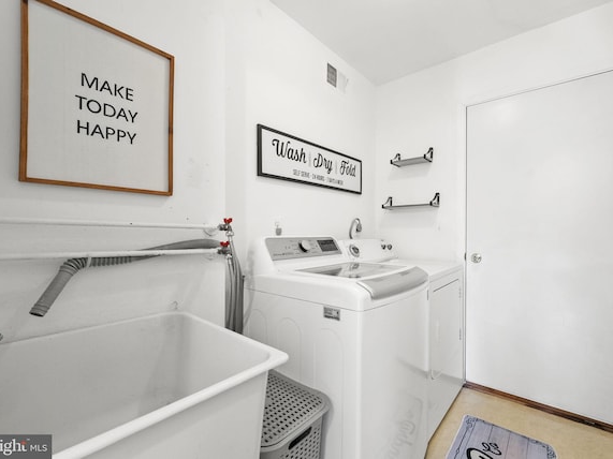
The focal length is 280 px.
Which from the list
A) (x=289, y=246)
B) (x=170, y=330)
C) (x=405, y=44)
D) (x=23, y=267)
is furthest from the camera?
(x=405, y=44)

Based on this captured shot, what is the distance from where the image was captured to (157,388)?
1.09 m

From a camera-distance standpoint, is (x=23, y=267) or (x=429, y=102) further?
(x=429, y=102)

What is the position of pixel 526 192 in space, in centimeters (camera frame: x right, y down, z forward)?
(156, -26, 189)

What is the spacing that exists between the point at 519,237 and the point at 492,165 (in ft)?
1.86

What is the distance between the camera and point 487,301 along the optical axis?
6.67 feet

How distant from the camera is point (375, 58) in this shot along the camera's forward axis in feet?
7.49

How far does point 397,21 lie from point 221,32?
1.23 metres

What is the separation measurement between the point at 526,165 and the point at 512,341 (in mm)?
1263

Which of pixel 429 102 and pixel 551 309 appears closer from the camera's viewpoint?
pixel 551 309

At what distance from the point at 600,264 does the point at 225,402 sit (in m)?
2.24

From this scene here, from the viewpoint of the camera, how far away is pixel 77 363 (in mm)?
943

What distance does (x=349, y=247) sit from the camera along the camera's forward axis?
190cm

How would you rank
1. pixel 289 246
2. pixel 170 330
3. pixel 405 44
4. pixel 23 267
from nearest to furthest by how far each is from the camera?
1. pixel 23 267
2. pixel 170 330
3. pixel 289 246
4. pixel 405 44

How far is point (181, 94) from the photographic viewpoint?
48.6 inches

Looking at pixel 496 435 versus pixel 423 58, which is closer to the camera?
pixel 496 435

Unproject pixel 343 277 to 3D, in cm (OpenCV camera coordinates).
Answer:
(16, 21, 120)

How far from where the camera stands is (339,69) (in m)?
2.28

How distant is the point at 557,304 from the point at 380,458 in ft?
5.28

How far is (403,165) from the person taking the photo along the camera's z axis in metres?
2.51

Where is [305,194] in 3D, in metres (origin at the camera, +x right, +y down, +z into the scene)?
(0.00, -0.25, 1.98)

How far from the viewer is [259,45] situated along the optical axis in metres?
1.69

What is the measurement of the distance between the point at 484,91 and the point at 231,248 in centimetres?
220
